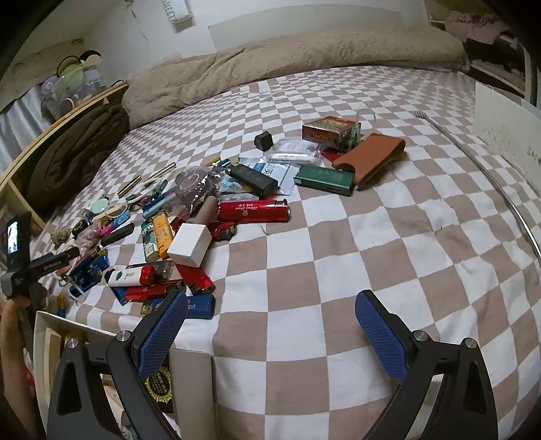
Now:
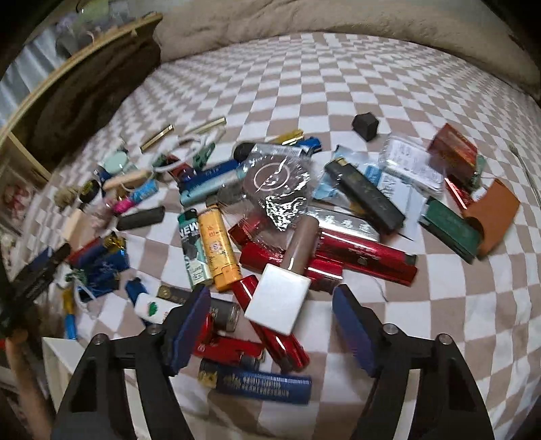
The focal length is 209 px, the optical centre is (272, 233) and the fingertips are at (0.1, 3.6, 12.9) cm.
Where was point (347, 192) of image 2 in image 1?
[237, 180]
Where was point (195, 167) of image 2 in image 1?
[153, 196]
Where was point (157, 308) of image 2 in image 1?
[122, 274]
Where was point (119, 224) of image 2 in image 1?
[103, 242]
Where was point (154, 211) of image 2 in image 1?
[127, 226]
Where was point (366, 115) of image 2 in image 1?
[261, 134]
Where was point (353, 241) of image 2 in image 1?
[239, 204]
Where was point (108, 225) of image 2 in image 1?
[95, 246]
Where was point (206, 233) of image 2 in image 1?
[156, 227]
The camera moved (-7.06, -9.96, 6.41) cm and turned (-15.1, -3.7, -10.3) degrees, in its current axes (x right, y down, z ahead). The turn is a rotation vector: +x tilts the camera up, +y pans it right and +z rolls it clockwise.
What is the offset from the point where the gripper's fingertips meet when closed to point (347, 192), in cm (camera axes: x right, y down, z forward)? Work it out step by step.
In image 1: (237, 180)
Lens distortion: small
Without the rotation = (237, 180) rotated by (15.1, 3.7, 10.3) degrees = (264, 112)
Disparity in x = 264 - 347 = -83 px
Pixels from centre = 264 - 272 = -8 px
Depth = (focal length * move right - pixels from centre * move ahead) / disparity = (209 * (-7.06) - (-8) * 6.41) / (-83) = (-1475.54 - (-51.28)) / (-83) = -1424.26 / (-83) = 17.2 cm
Right of the camera ≈ 6.5 cm
Down from the camera ≈ -3.5 cm
Offset = (right, down, depth) - fingertips = (6.5, -3.5, 17.2) - (0.1, 3.6, 12.9) = (6.4, -7.1, 4.3) cm
If I closed now, would that point be between the fingertips? no
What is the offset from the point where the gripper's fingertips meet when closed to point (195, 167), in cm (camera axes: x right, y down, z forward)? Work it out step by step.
In image 1: (153, 196)
Lens distortion: too large to triangulate
Depth ≈ 22.9 cm
Right of the camera ≈ -9.2 cm
Down from the camera ≈ -7.8 cm
Offset = (right, down, depth) - fingertips = (-9.2, -7.8, 22.9) - (0.1, 3.6, 12.9) = (-9.3, -11.4, 10.0) cm
If I closed now, would that point be between the fingertips? no
